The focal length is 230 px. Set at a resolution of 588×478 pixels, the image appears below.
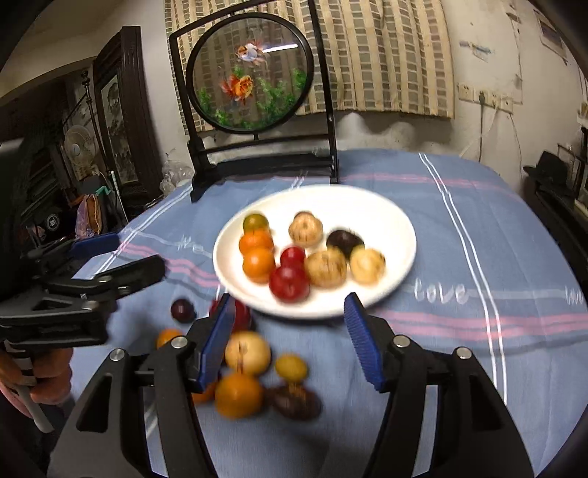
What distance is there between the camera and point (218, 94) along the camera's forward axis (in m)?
0.419

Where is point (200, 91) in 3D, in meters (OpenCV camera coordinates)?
(-0.216, -0.353, 0.419)

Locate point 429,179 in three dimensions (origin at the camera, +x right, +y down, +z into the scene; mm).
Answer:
(283, -125, 389)

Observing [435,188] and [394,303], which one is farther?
[435,188]

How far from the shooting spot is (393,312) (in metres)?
0.201

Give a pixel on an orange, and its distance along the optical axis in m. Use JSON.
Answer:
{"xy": [239, 395], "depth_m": 0.134}

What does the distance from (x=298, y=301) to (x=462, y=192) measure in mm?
370

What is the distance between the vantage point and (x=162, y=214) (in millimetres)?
469

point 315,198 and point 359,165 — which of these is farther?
point 359,165

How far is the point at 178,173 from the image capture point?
4.520ft

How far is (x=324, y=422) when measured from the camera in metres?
0.131

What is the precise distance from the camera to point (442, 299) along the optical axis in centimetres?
19.4

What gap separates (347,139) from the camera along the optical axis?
3.323 feet

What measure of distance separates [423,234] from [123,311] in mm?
441

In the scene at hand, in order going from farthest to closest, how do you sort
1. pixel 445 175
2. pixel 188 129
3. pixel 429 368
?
1. pixel 188 129
2. pixel 445 175
3. pixel 429 368

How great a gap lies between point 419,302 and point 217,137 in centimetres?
136.5

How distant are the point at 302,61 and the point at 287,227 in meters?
0.339

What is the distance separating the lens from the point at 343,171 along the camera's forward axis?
1.617 feet
